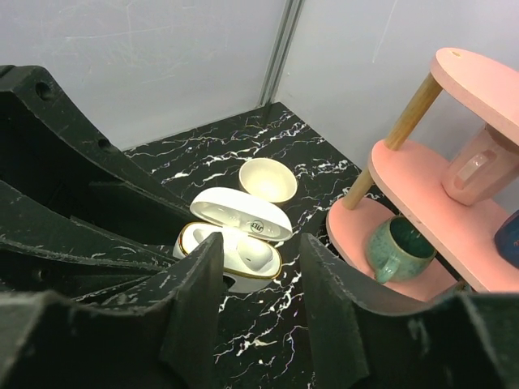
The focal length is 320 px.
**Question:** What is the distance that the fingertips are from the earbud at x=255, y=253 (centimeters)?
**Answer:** 0.8 cm

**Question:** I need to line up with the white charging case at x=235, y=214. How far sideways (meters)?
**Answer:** left: 0.011 m

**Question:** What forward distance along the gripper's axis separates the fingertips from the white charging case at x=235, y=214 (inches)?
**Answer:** 0.5 in

